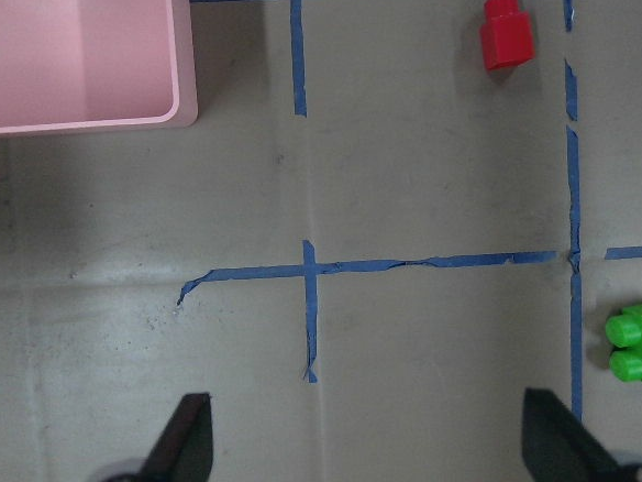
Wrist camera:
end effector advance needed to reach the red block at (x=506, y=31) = 26.9 centimetres.
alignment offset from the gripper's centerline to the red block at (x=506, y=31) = Right 13.2 centimetres and up 18.5 centimetres.
